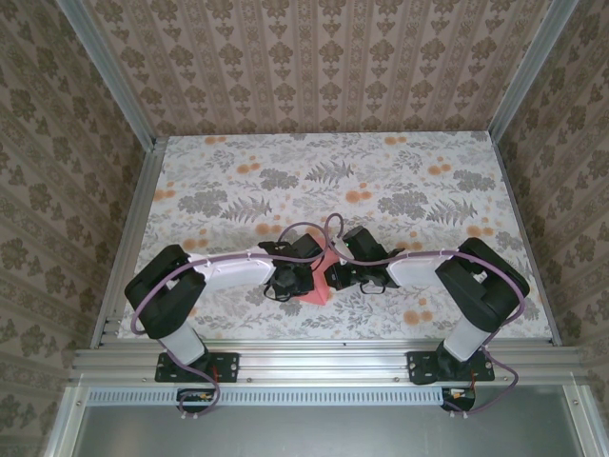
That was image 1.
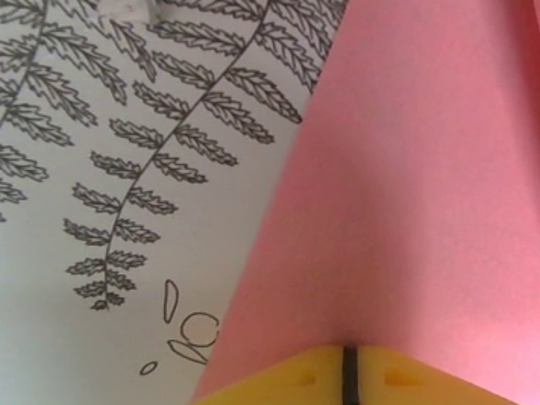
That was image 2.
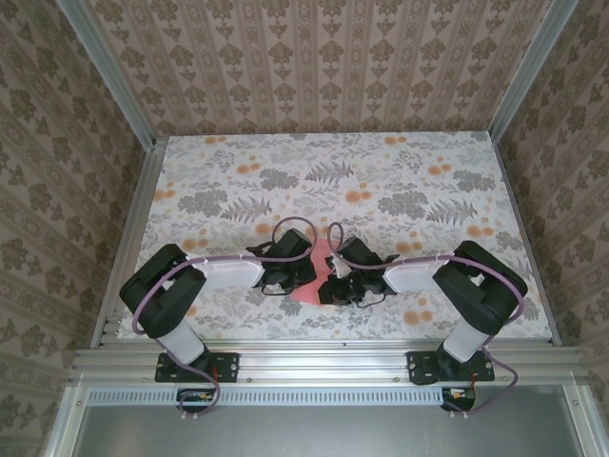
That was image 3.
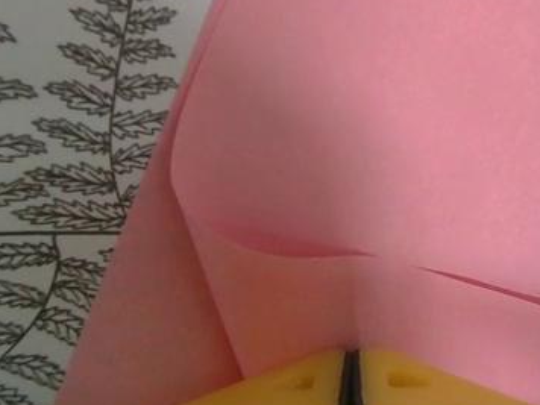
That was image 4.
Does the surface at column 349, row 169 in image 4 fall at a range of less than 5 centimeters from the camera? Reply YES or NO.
NO
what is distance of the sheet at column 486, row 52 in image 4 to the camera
8.6 centimeters, roughly.
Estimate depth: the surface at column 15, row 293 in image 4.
Estimated at 7.2 centimeters.
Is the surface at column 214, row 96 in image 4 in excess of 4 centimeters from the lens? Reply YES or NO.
YES
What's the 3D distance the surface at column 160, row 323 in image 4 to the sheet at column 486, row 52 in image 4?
Best guess: 6.1 centimeters.
